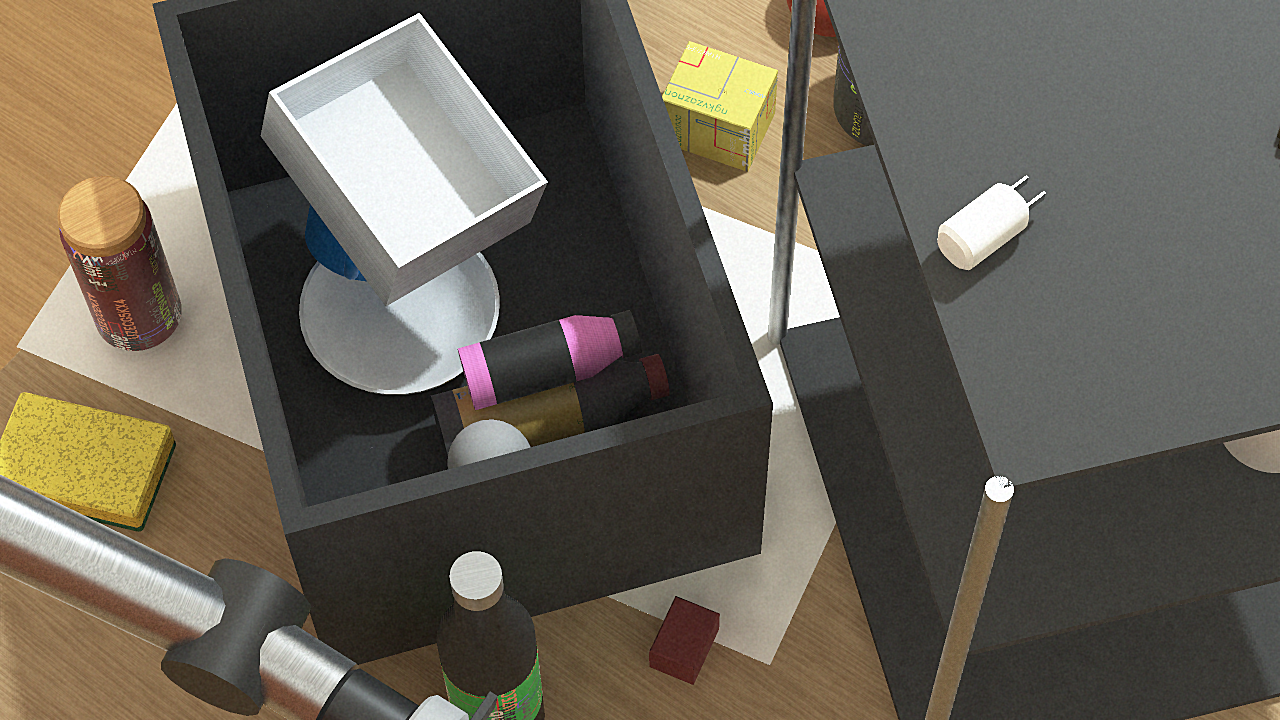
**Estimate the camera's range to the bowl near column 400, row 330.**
approx. 1.77 metres

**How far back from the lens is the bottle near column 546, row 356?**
approx. 1.66 metres

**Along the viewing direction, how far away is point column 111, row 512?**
approx. 1.69 metres

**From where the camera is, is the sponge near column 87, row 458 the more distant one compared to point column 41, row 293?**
nope

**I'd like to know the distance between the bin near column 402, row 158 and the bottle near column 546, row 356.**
approx. 0.16 metres

